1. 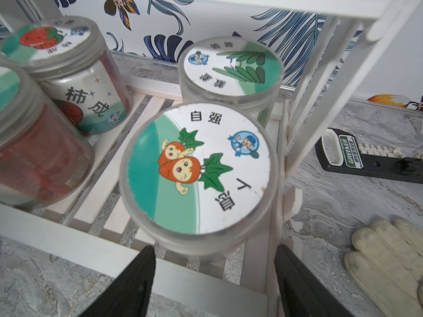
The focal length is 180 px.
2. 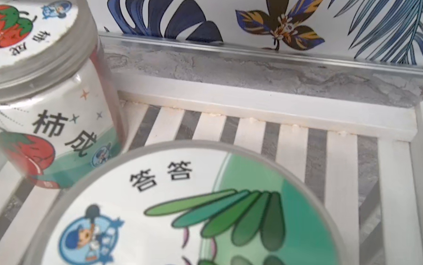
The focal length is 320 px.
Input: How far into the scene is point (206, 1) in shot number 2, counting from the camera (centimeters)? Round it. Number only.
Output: 52
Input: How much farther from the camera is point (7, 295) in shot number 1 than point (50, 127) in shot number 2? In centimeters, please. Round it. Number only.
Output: 8
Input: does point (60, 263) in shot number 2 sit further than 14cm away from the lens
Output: no
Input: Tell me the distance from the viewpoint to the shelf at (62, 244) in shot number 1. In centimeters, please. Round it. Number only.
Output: 15
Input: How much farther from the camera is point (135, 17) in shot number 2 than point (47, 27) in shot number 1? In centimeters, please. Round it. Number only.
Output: 39
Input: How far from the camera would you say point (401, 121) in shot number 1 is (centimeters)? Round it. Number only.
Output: 39
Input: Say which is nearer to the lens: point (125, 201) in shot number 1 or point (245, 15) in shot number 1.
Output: point (125, 201) in shot number 1
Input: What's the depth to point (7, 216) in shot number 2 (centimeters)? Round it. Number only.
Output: 20
